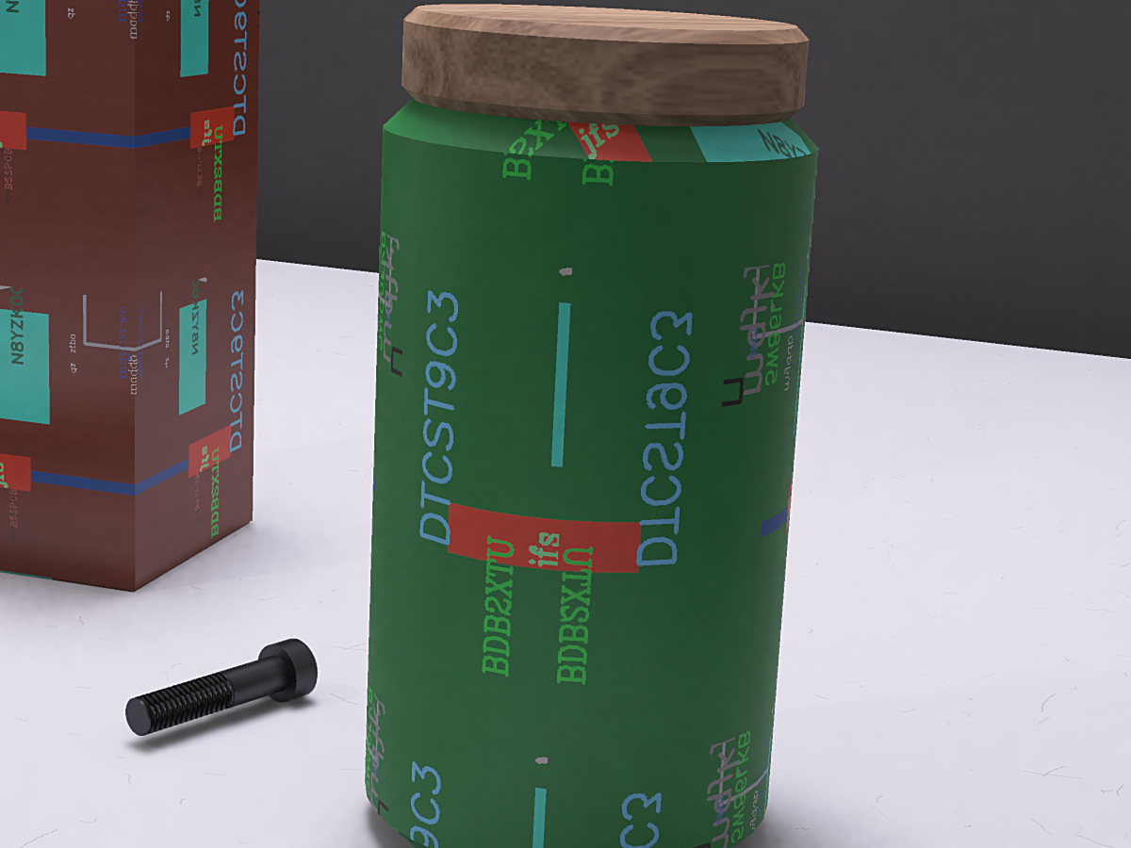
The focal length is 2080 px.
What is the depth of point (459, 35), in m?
0.33
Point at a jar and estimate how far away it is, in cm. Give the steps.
Pixel: (584, 425)
Edge pixels: (375, 423), (795, 435)
Span in pixels = sqrt((795 - 375)^2 + (435 - 423)^2) = 420 px
Physical span ≈ 7.2 cm
Distance = focal length * physical span / span in pixels = 2080 * 7.2 / 420 = 35.7 cm
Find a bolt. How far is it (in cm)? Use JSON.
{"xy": [228, 688], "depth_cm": 41.9}
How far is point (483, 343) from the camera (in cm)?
33.1
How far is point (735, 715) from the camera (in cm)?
35.5
